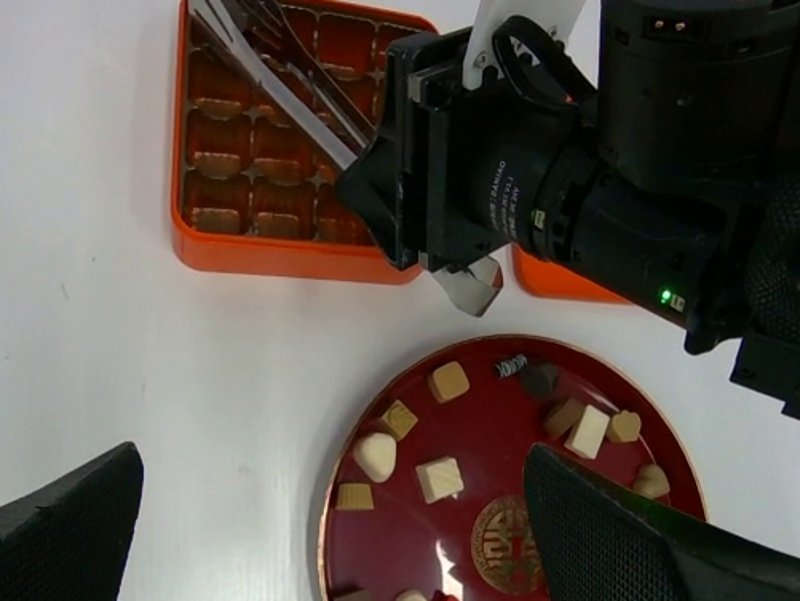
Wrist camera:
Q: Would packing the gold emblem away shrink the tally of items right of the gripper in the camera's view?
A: yes
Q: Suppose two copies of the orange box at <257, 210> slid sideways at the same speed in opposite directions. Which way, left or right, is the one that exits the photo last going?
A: right
